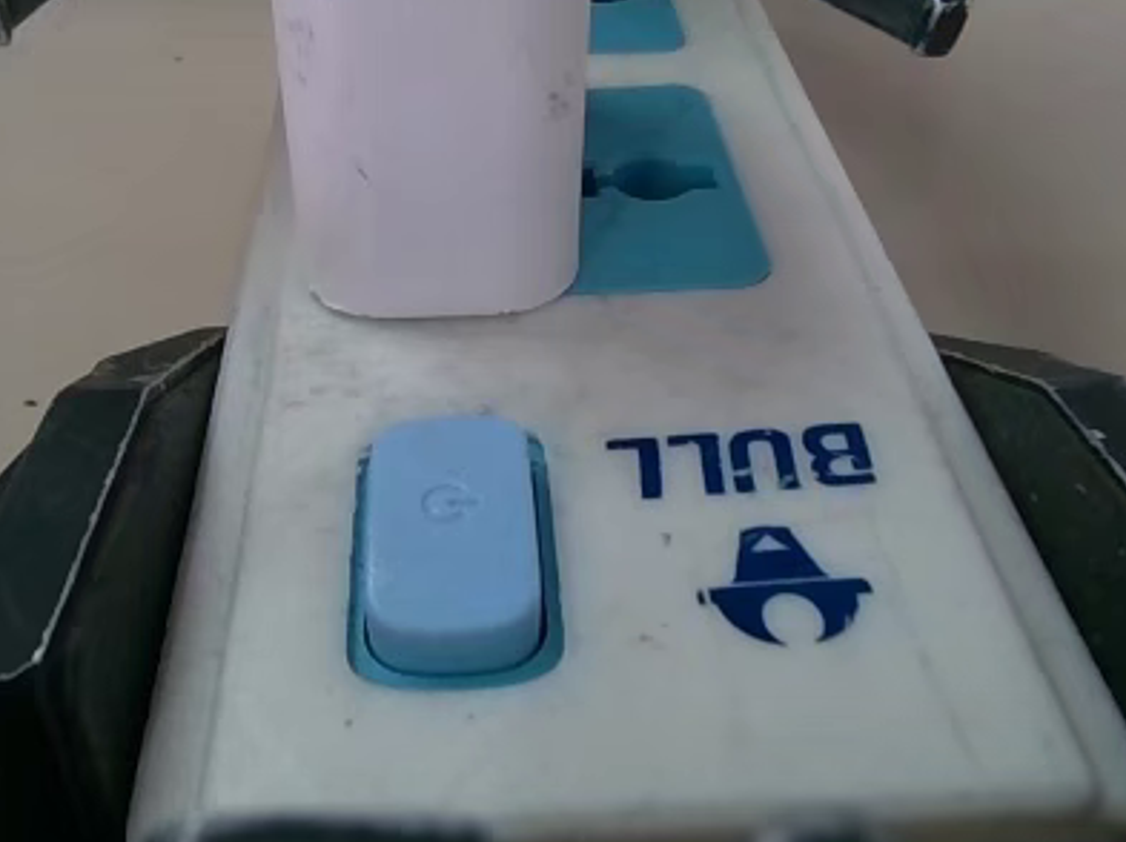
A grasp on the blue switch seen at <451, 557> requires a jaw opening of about 1.1 cm.
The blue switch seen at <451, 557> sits 6.9 cm from the camera.
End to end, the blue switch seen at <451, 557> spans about 1.7 cm.
